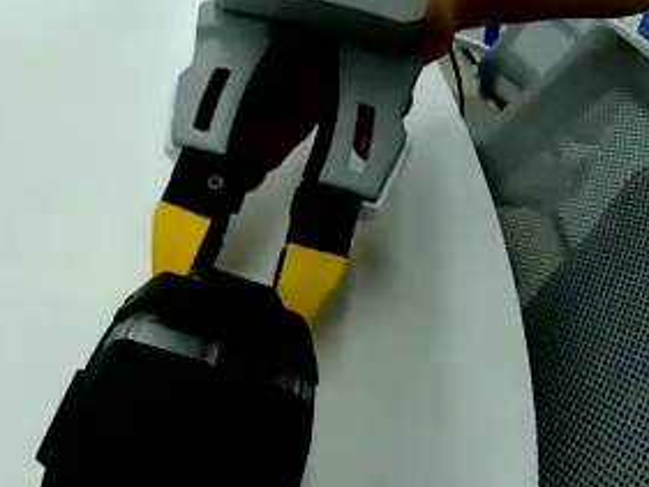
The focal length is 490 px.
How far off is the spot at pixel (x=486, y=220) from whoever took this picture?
31.7 cm, roughly.
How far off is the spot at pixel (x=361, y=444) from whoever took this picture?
17.8 cm, roughly.
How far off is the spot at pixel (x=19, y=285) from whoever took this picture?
16.7 cm, roughly.
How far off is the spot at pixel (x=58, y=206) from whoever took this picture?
20.2 cm, roughly.
